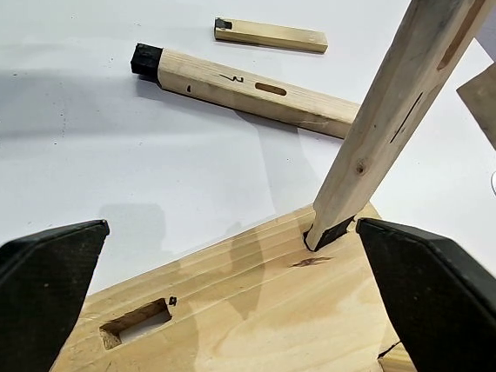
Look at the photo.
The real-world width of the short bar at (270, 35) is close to 0.03 meters.
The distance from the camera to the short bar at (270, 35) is 0.30 meters.
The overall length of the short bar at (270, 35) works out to 0.13 meters.
